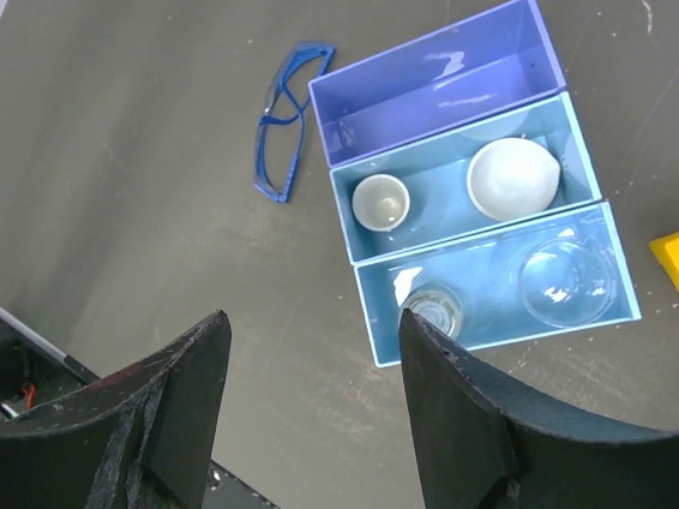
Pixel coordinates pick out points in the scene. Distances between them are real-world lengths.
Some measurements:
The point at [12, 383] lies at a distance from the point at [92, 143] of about 10.5 inches.
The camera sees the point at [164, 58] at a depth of 19.4 inches.
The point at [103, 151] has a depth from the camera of 19.8 inches.
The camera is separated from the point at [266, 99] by 17.8 inches.
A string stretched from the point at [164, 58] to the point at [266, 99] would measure 5.3 inches.
